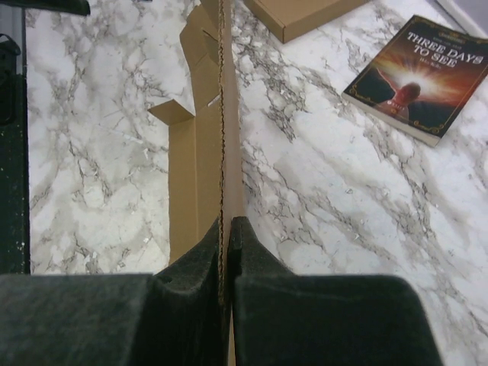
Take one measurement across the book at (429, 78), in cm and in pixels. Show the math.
True size ≈ 14.8 cm
Opposite edges: (385, 47), (465, 104)
Size in pixels = √((465 - 385)² + (104 - 47)²) = 98 px
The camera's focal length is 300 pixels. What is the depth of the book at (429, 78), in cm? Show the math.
Distance = focal length · true size / size in pixels = 300 · 14.8 / 98 = 45.3 cm
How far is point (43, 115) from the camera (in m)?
0.484
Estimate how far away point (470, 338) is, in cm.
30.4
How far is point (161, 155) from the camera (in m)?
0.430
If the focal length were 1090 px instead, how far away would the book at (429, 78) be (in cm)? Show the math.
Distance = focal length · true size / size in pixels = 1090 · 14.8 / 98 = 164.6 cm
